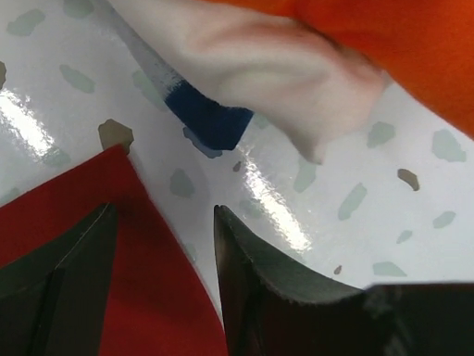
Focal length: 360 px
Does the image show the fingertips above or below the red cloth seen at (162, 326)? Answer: above
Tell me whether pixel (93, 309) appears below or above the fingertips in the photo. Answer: below
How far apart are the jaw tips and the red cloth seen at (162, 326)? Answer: 62 mm
